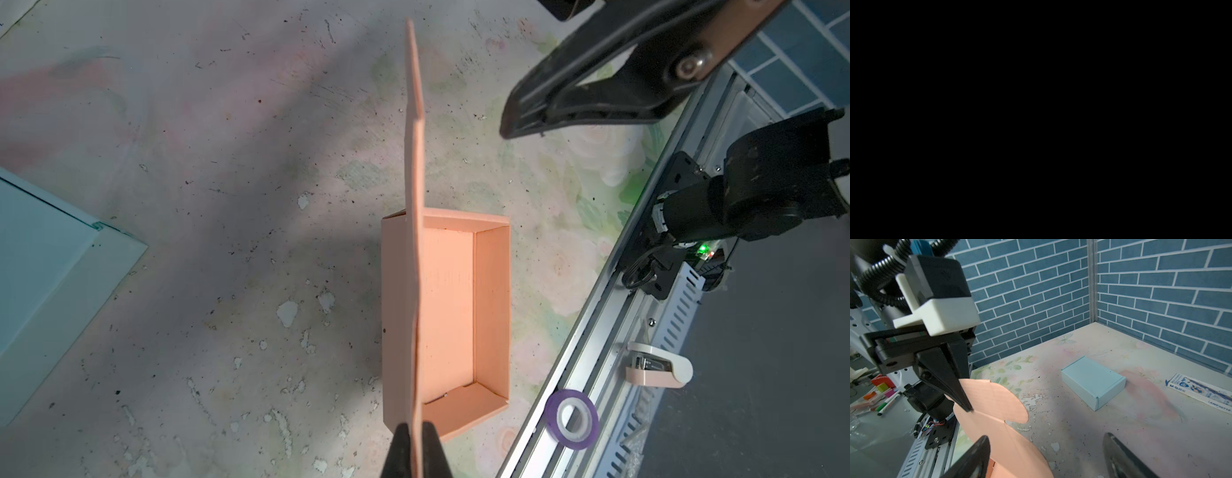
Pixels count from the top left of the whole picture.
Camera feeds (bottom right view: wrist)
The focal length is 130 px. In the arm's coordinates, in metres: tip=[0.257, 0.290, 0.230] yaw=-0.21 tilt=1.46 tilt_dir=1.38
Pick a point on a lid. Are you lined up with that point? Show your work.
Lid: pixel (994, 404)
Going straight down, the gripper lands at: (1052, 467)
Offset right in the picture ≈ -0.045 m
Offset up in the picture ≈ 0.035 m
Picture right, in the arm's axes = (cos(yaw), sin(yaw)) = (cos(-0.21), sin(-0.21)) = (0.978, -0.208)
Picture up, in the arm's axes = (-sin(yaw), cos(yaw)) = (0.208, 0.978)
Move = offset right * picture right + offset up * picture up = -0.045 * (0.978, -0.208) + 0.035 * (0.208, 0.978) = (-0.037, 0.044) m
Target = tip + move = (0.257, 0.290) + (-0.037, 0.044) = (0.220, 0.334) m
Distance to move = sqrt((-0.037)^2 + 0.044^2) = 0.057 m
Lined up (within 0.02 m)? 0.057 >= 0.02, so no
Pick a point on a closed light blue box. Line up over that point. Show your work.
Closed light blue box: pixel (1094, 381)
Going straight down, the gripper lands at: (1052, 467)
Offset right in the picture ≈ 0.108 m
Offset up in the picture ≈ 0.233 m
Picture right, in the arm's axes = (cos(yaw), sin(yaw)) = (cos(-0.21), sin(-0.21)) = (0.978, -0.208)
Picture up, in the arm's axes = (-sin(yaw), cos(yaw)) = (0.208, 0.978)
Move = offset right * picture right + offset up * picture up = 0.108 * (0.978, -0.208) + 0.233 * (0.208, 0.978) = (0.154, 0.205) m
Target = tip + move = (0.257, 0.290) + (0.154, 0.205) = (0.411, 0.495) m
Distance to move = sqrt(0.154^2 + 0.205^2) = 0.256 m
Lined up to begin with (within 0.02 m)? 0.256 >= 0.02, so no
